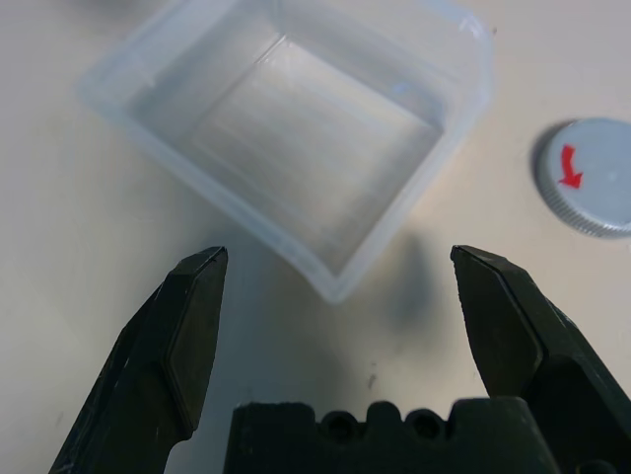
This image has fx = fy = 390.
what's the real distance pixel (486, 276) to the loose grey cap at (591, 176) Approximately 82mm.
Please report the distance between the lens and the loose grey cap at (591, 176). I'd estimate 145mm.
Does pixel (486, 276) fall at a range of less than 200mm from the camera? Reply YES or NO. YES
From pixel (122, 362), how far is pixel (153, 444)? About 18mm.
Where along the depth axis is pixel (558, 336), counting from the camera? It's 78mm away.
